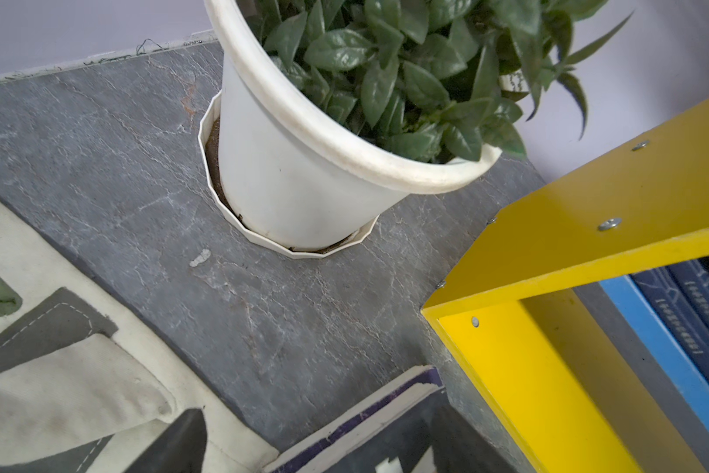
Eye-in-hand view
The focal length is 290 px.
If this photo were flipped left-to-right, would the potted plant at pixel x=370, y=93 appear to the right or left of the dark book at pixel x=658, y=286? right
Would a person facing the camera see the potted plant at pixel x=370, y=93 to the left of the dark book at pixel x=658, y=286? no
